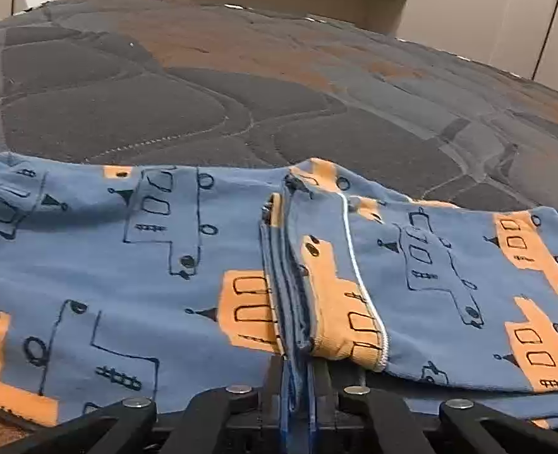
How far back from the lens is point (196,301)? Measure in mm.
194
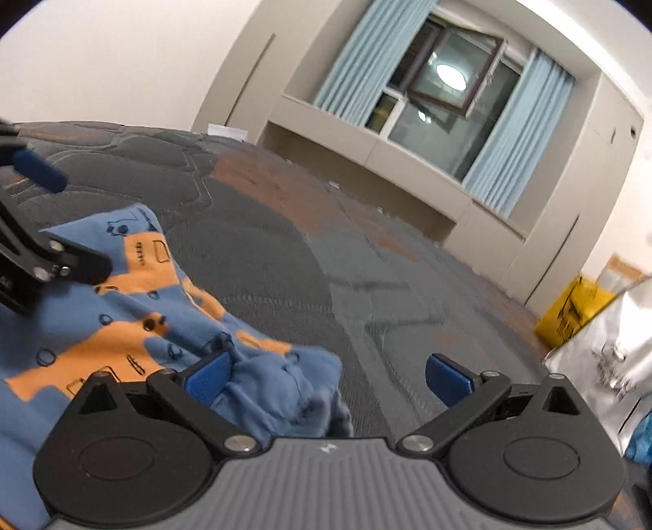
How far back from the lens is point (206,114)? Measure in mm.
1696
